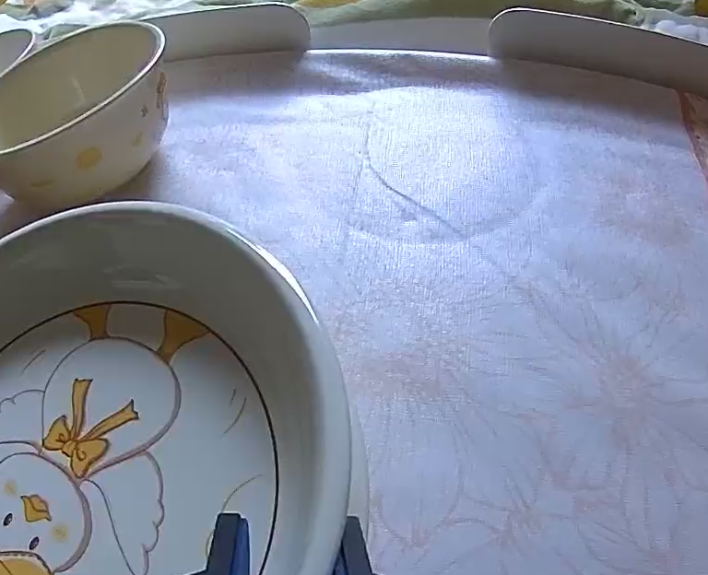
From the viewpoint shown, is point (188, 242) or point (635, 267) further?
point (635, 267)

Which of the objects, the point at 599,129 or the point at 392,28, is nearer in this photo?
the point at 599,129

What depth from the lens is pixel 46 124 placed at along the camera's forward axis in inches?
10.76

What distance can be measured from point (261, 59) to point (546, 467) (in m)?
0.269

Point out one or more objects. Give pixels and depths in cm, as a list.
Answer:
- cloth (513, 314): 20.0 cm

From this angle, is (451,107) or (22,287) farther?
(451,107)

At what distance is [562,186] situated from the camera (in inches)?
9.52

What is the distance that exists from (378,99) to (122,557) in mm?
244

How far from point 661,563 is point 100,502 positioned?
6.62 inches

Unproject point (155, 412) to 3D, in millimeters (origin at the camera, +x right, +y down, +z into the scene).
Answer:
(-55, 34, 147)

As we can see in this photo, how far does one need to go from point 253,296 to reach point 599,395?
0.120 metres

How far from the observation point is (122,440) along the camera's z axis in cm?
14.4

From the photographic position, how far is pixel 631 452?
16.4 cm

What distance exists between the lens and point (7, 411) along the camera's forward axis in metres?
0.157

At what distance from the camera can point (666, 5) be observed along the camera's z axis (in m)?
0.757

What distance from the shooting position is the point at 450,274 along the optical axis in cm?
21.4

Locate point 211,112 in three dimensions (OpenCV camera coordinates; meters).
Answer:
(-0.074, -0.098, 0.294)

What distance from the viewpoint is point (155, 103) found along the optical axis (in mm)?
238
